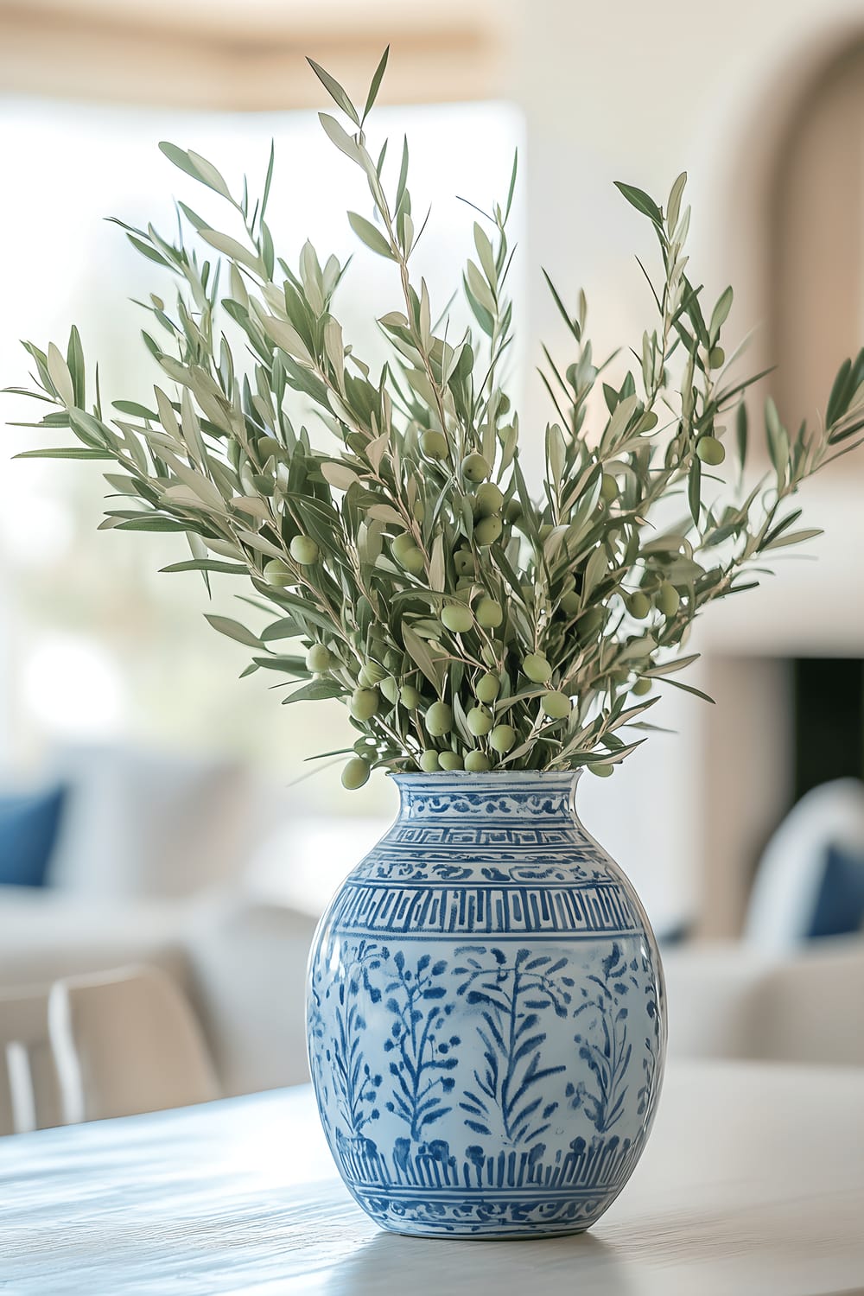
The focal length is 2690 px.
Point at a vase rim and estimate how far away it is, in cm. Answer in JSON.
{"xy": [483, 777], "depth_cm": 168.0}
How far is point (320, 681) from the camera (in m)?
1.72
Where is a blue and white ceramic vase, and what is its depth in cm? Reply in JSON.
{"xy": [487, 1013], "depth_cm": 161.9}
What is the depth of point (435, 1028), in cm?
162.1
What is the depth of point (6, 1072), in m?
2.21
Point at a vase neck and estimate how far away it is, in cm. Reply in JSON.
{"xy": [488, 796], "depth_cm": 168.4}
